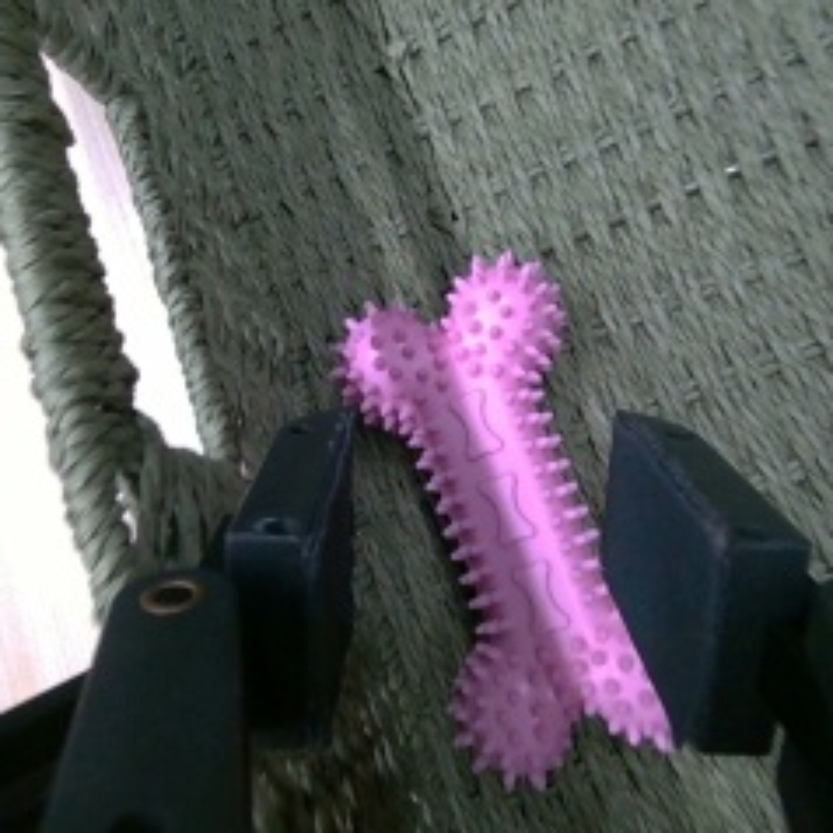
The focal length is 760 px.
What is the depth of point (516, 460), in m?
0.17
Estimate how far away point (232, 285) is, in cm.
18.5
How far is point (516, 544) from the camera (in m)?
0.17
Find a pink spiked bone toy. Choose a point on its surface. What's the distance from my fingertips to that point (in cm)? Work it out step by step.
Where the fingertips would meet: at (465, 457), depth ≈ 11.2 cm
Pink spiked bone toy: at (446, 379), depth ≈ 17.6 cm
Ahead = object depth - fingertip depth = 17.6 - 11.2 = 6.4 cm
Right of the fingertips ≈ 0.1 cm
Down from the fingertips ≈ -1.4 cm
Total distance = √(ahead² + right² + down²) = √(6.4² + 0.1² + (-1.4)²) = 6.6 cm
